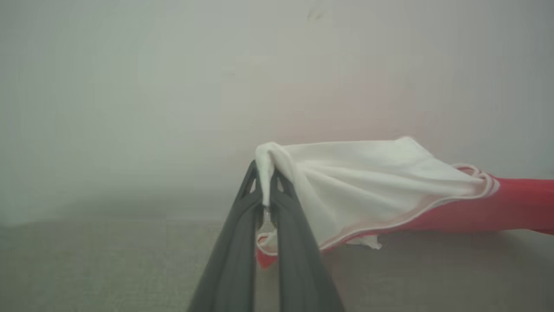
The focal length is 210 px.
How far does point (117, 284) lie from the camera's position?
0.202 metres

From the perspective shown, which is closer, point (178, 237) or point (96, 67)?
point (178, 237)

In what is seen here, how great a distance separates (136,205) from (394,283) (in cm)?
45.7

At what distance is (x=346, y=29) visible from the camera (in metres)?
0.303

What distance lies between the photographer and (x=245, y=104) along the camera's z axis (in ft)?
1.160

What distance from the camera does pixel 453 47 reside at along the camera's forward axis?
0.318 metres

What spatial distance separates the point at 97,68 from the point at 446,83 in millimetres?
559

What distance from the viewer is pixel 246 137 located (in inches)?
15.15

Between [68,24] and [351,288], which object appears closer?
[351,288]

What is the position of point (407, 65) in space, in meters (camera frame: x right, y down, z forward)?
(0.207, -0.131, 0.331)

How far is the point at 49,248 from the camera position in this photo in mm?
222

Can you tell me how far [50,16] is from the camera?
0.911 feet

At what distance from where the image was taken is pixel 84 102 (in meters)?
0.342

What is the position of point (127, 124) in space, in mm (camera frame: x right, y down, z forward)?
(-258, -41, 365)

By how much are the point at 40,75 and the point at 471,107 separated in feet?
2.390

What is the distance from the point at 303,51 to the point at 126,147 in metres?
0.353

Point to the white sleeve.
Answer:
[368, 173]

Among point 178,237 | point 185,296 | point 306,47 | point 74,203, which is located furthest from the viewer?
point 74,203
